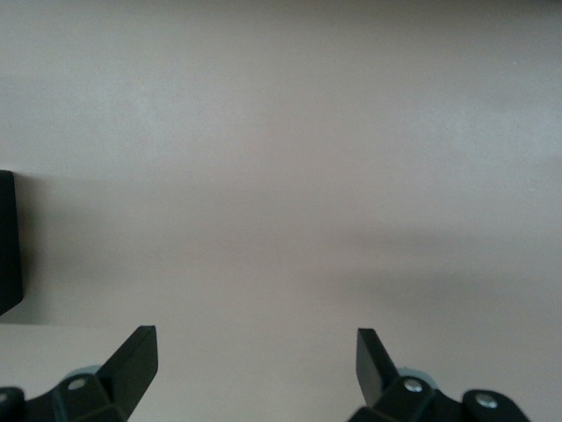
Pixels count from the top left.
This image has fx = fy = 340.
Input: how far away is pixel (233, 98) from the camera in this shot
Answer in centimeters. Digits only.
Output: 50.8
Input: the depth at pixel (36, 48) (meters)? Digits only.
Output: 0.502
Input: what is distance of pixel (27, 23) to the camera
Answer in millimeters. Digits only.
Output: 497
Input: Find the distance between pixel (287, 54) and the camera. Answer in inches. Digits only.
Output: 19.6
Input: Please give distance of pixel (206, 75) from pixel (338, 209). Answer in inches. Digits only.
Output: 11.2
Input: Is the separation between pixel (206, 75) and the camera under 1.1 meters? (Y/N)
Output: Y.
